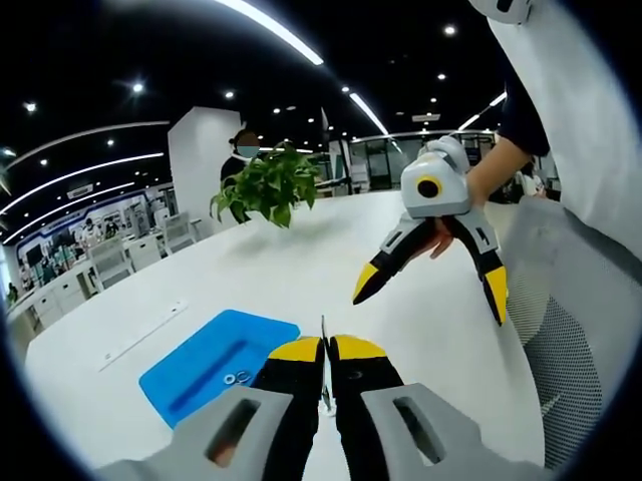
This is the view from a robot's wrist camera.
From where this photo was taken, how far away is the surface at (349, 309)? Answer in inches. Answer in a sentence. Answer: From the lens, the surface at (349, 309) is about 12.1 inches away.
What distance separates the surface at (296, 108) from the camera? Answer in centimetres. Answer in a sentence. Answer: The distance between the lens and the surface at (296, 108) is 380.7 centimetres.
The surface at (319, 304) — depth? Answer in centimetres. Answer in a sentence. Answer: Looking through the camera, the surface at (319, 304) is about 33.4 centimetres away.
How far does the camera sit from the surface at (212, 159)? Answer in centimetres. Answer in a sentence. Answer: The camera sees the surface at (212, 159) at a depth of 278.9 centimetres.
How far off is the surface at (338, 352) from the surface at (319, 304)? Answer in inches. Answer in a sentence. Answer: The 3D distance between the surface at (319, 304) and the surface at (338, 352) comes to 9.9 inches.
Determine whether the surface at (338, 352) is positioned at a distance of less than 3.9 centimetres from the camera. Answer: no
